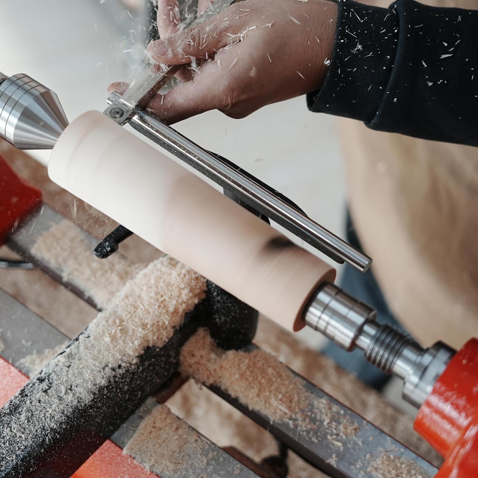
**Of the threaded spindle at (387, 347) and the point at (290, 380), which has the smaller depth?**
the threaded spindle at (387, 347)

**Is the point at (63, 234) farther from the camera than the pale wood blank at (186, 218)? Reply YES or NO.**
YES

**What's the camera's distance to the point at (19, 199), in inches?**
37.9 in

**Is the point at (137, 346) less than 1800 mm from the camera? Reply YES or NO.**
YES

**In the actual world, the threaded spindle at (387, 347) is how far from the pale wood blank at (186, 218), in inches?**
6.4 in

